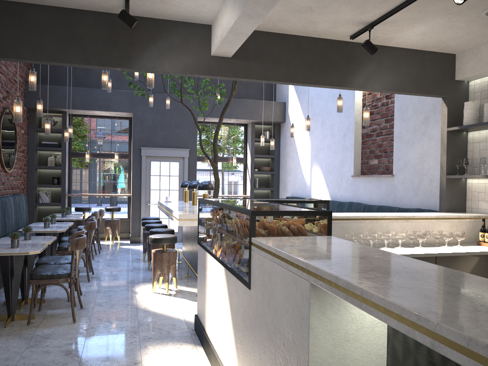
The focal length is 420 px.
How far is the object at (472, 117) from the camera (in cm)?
473.7
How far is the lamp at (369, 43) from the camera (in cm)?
407.7
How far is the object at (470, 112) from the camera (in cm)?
473.4
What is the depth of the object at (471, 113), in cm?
473.6
